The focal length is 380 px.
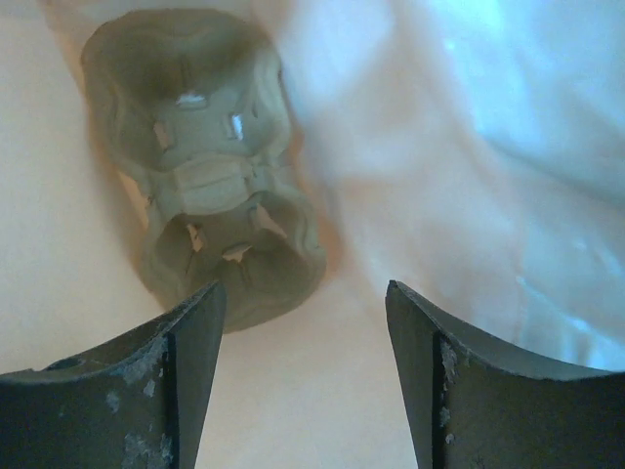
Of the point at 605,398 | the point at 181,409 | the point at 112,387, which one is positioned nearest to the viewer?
the point at 605,398

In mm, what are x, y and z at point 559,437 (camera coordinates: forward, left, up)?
(53, -35, -28)

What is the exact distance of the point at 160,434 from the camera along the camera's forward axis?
8.5cm

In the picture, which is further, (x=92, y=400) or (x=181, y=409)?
(x=181, y=409)

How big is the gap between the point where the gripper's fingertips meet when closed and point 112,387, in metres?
0.090

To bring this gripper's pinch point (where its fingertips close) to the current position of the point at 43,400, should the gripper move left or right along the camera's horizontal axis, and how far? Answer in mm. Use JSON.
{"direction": "left", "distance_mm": 32}

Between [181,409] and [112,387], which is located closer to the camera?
[112,387]

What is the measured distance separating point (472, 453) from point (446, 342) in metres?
0.023

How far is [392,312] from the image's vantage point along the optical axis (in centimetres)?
14.1

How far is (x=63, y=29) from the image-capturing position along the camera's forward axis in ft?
0.749

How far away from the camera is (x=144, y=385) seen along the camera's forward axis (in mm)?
76

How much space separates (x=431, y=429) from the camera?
9.6 centimetres

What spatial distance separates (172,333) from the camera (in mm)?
93

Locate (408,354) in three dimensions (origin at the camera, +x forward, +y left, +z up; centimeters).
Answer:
(11.8, -3.0, -3.7)

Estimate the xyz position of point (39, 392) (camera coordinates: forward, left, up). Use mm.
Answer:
(47, 34, -20)

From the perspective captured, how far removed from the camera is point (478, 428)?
2.76 inches

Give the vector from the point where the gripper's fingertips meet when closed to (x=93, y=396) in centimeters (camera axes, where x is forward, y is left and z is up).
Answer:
(-9.0, 3.2, -0.4)

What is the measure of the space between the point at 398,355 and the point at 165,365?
7.7 centimetres

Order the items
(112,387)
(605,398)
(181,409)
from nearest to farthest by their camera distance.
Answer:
(605,398), (112,387), (181,409)

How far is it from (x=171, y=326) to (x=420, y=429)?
0.074 metres

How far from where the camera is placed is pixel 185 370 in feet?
0.331

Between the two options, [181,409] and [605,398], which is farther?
[181,409]

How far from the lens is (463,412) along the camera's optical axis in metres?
0.077

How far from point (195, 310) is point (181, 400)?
0.082ft
